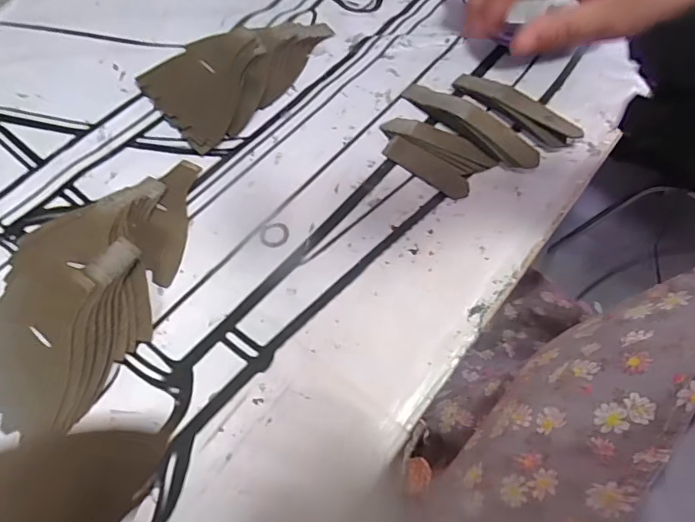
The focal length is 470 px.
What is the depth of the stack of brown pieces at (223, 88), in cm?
60.0
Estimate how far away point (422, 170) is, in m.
0.518
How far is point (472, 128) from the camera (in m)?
0.547
